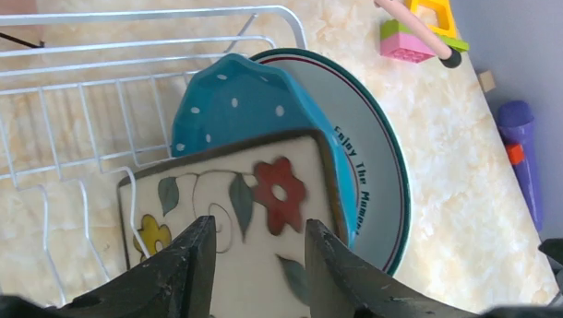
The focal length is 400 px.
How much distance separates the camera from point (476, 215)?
579 millimetres

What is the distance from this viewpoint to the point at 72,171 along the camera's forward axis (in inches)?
12.71

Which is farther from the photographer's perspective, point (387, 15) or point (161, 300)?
point (387, 15)

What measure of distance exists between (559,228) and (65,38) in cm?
77.9

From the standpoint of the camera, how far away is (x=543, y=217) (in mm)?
702

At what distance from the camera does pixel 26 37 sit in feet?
1.03

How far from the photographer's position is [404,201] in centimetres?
25.3

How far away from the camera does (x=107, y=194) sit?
335 mm

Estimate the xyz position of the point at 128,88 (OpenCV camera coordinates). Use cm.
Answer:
(-13.8, -6.4, 35.4)

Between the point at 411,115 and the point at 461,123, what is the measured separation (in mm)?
101

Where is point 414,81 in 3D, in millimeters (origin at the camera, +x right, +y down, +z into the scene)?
(175, -102, 542)

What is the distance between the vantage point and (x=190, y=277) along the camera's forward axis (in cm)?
9.5

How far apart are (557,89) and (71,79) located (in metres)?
0.63

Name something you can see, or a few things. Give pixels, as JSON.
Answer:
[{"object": "square flowered plate", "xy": [279, 192]}]

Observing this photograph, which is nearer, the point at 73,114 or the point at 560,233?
the point at 73,114

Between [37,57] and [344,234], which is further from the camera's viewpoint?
[37,57]

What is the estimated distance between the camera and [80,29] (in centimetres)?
33.9

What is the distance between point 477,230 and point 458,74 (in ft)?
0.74
